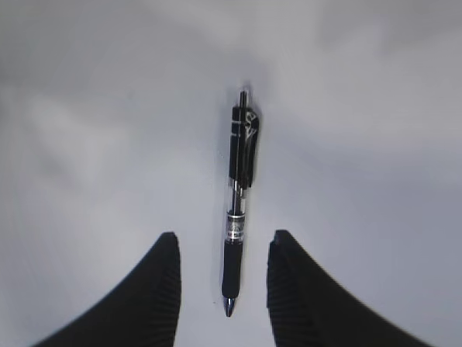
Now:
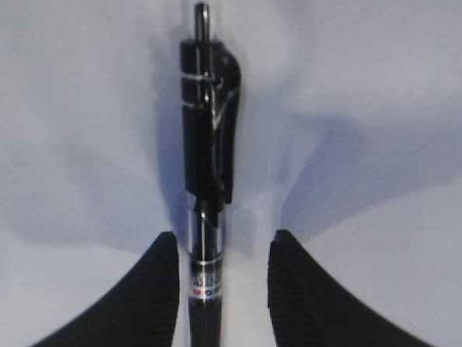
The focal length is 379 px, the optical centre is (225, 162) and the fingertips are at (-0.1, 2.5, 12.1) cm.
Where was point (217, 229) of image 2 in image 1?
[242, 199]
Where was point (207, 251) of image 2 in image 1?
[236, 210]
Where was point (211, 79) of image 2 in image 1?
[245, 123]
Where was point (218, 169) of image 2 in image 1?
[245, 168]
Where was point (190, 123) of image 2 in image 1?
[234, 143]
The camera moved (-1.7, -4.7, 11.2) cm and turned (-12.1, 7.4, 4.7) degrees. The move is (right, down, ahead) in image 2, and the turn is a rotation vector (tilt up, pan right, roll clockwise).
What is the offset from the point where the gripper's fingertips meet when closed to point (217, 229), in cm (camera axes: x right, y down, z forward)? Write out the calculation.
Same point in image 1: (242, 199)
Lens distortion: small
Corrected for the turn = (242, 199) rotated by (12.1, -7.4, -4.7) degrees = (193, 119)
Shift in y = 119 - 229 = -110 px
Pixels from centre = 119 - 162 = -43 px
Depth = (focal length * move down - pixels from centre * move ahead) / shift = (379 * (-4.7) - (-43) * 11.2) / (-110) = (-1781.3 - (-481.6)) / (-110) = -1299.7 / (-110) = 11.8 cm
Right of the camera = (x - centre x) * depth / focal length = (217 - 225) * 11.8 / 379 = -0.2 cm
Down from the camera = (y - centre y) * depth / focal length = (229 - 162) * 11.8 / 379 = 2.1 cm
Offset = (right, down, depth) - fingertips = (-0.2, 2.1, 11.8) - (-0.1, 2.5, 12.1) = (-0.1, -0.4, -0.3) cm
Between the fingers? yes
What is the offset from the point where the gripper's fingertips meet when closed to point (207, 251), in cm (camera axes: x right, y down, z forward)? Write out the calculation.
Same point in image 1: (236, 210)
Lens distortion: small
Corrected for the turn = (236, 210) rotated by (12.1, -7.4, -4.7) degrees = (187, 131)
Shift in y = 131 - 251 = -120 px
Pixels from centre = 131 - 162 = -31 px
Depth = (focal length * move down - pixels from centre * move ahead) / shift = (379 * (-4.7) - (-31) * 11.2) / (-120) = (-1781.3 - (-347.2)) / (-120) = -1434.1 / (-120) = 12.0 cm
Right of the camera = (x - centre x) * depth / focal length = (207 - 225) * 12.0 / 379 = -0.6 cm
Down from the camera = (y - centre y) * depth / focal length = (251 - 162) * 12.0 / 379 = 2.8 cm
Offset = (right, down, depth) - fingertips = (-0.6, 2.8, 12.0) - (-0.1, 2.5, 12.1) = (-0.5, 0.3, -0.1) cm
Between the fingers? yes
